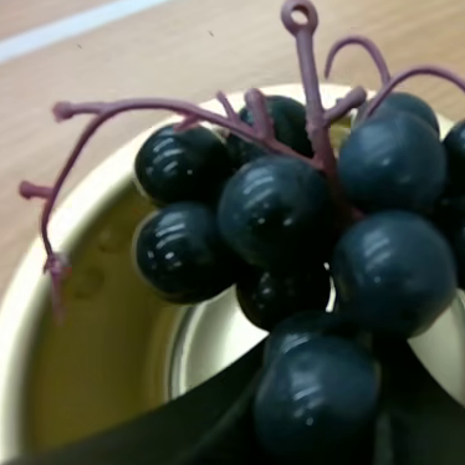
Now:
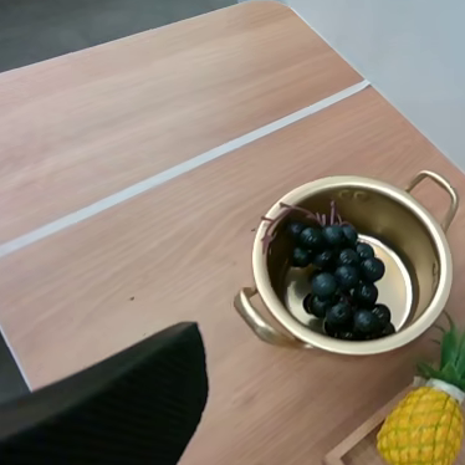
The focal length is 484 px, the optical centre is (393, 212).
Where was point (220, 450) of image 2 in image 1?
out of view
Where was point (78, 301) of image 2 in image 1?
out of view
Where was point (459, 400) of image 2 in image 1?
out of view
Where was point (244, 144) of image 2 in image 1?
out of view
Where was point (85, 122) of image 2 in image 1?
out of view
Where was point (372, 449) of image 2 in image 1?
out of view
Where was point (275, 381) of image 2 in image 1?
out of view
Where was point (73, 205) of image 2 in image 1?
out of view
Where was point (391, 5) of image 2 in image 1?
out of view
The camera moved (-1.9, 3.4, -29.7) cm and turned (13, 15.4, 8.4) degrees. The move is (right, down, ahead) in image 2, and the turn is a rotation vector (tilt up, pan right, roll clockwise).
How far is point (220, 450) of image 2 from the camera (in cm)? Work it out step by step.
Match in image 1: out of view, so can't triangulate
Depth: about 36.6 cm
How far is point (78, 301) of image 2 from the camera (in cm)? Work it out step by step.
Match in image 1: out of view, so can't triangulate
Depth: about 40.7 cm
